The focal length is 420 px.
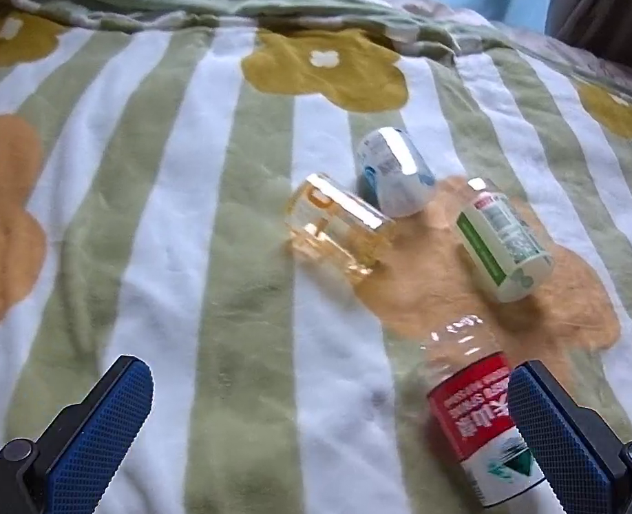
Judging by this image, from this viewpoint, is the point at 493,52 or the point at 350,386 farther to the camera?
the point at 493,52

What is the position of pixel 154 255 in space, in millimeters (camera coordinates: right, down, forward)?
(-136, 0, 341)

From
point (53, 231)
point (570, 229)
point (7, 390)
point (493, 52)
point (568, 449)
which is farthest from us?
point (493, 52)

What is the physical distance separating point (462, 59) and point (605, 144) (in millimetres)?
286

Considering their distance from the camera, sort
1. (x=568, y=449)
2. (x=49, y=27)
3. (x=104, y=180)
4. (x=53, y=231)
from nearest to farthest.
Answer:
(x=568, y=449), (x=53, y=231), (x=104, y=180), (x=49, y=27)

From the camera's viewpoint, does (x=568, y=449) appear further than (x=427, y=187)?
No

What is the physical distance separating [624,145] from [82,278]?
0.754 metres

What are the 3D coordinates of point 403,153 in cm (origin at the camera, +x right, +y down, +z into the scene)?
(8.3, -9.7, 38.8)

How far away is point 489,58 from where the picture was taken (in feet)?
2.114

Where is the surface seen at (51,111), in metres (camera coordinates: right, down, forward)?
(-0.314, -0.166, 0.409)

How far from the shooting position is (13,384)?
24.0 cm

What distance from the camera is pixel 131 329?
0.968ft

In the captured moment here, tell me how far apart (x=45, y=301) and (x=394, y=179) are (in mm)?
324

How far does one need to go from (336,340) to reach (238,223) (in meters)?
0.142

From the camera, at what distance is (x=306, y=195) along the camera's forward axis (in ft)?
1.126

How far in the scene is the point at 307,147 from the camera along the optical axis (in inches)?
18.13

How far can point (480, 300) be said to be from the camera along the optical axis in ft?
1.159

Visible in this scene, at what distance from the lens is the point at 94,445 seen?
8.1 cm

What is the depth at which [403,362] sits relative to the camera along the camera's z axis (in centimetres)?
30.4

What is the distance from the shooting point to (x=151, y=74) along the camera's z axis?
0.499 meters

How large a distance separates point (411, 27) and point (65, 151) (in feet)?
1.818

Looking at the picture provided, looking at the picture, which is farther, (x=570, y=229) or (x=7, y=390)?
(x=570, y=229)

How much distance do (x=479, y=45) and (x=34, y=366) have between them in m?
0.800
